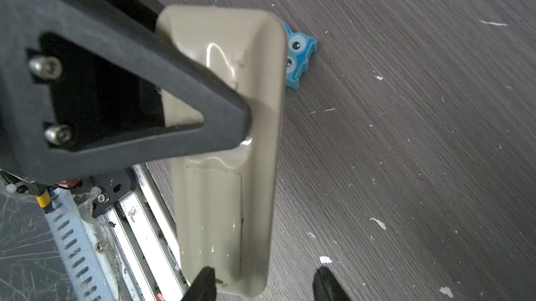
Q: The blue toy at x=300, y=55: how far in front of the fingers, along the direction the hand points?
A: 18.8 cm
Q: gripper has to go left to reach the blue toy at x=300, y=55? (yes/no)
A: no
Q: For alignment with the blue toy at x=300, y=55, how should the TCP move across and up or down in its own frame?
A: 3.7 cm to the right, 5.6 cm up
